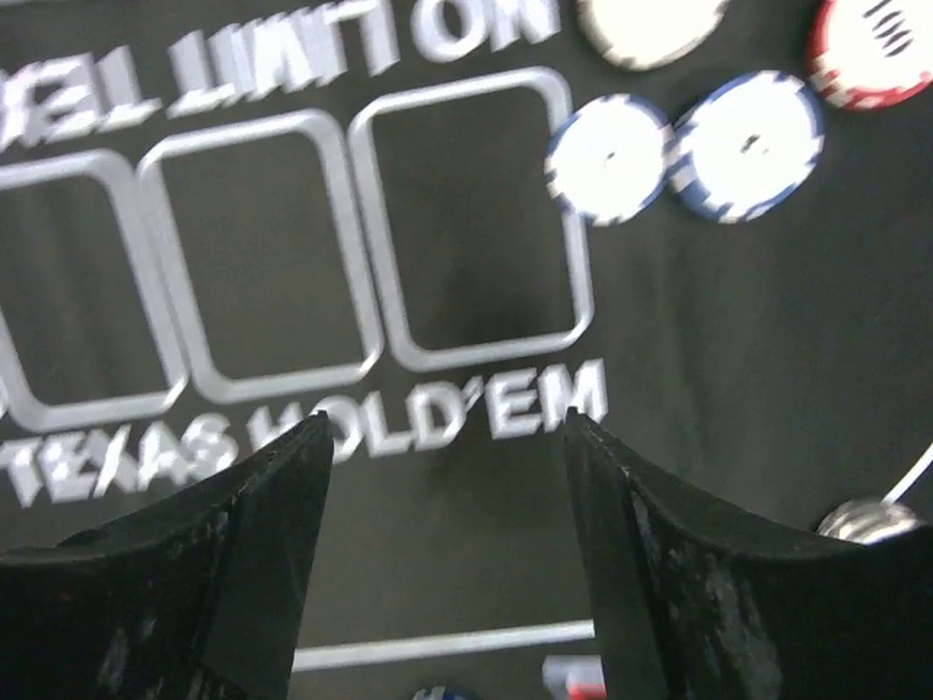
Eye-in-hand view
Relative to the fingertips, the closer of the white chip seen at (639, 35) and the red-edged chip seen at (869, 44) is the white chip.
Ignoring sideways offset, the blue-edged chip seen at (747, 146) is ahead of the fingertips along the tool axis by 8.0 centimetres.
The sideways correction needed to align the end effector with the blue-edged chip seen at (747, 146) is 9.2 centimetres right.
